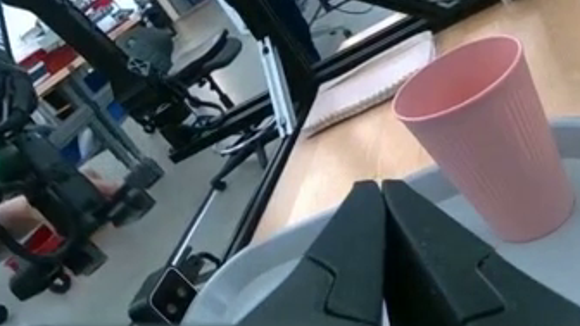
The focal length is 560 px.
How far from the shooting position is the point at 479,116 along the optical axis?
0.928 feet

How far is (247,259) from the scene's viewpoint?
1.639ft

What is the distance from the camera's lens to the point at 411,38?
73.7 centimetres

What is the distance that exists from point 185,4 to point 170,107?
14.981 ft

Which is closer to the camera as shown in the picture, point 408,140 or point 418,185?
point 418,185

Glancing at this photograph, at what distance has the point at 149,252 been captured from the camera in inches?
126.24

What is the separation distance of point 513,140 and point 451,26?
46.1cm

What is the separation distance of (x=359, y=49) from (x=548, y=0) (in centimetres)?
29.3

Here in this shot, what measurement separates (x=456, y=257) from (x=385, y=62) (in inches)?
26.65

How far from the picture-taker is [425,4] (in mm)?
724

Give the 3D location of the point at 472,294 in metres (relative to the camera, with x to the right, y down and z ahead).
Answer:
(0.020, 0.015, 0.062)

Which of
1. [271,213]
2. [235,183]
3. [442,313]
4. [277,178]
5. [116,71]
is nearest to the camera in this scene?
[442,313]

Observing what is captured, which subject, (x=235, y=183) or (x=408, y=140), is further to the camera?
(x=235, y=183)

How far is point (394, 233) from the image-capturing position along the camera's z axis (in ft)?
0.27

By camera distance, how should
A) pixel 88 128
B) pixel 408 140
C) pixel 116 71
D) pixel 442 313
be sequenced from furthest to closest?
pixel 88 128, pixel 116 71, pixel 408 140, pixel 442 313

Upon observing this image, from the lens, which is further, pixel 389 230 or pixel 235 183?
pixel 235 183

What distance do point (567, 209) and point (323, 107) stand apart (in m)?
0.45

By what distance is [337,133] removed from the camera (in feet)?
2.18

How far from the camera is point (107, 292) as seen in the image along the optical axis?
311.5cm

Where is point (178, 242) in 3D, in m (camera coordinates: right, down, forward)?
(-0.586, 0.415, 3.089)

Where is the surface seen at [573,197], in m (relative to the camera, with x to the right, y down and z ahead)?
(0.177, 0.022, 0.336)

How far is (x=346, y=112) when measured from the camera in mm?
676

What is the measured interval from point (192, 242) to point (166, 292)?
255.6 cm
